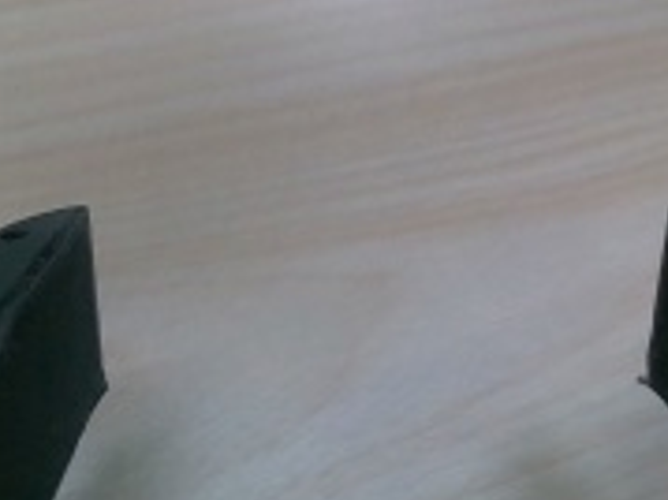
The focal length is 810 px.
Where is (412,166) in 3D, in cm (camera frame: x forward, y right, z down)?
(14.5, 1.4, -1.5)

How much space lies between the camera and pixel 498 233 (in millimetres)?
140

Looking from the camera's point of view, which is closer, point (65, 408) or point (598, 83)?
point (65, 408)

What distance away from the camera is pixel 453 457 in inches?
4.75

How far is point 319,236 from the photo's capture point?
0.447ft

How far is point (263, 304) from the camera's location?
12.9 cm

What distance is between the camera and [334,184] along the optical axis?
5.57 inches

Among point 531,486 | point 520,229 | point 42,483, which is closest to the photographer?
point 42,483

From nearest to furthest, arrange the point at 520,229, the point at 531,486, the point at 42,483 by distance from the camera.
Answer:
the point at 42,483 → the point at 531,486 → the point at 520,229

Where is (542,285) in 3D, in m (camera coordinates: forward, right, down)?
(0.136, 0.034, 0.006)

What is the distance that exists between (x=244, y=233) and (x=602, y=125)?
71mm

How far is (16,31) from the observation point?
0.498 ft

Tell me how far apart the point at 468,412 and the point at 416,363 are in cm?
1.1

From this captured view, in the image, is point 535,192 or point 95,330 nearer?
point 95,330

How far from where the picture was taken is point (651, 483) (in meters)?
0.121

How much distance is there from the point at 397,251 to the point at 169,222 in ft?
0.126

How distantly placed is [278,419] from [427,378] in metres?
0.024

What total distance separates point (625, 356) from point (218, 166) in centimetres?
7.4

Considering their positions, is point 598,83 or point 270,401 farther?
point 598,83

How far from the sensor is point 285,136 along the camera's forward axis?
0.478 feet

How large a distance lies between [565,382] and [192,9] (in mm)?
99

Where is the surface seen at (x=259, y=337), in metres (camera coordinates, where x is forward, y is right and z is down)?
(0.127, -0.012, 0.013)

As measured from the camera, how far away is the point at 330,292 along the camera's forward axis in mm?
131
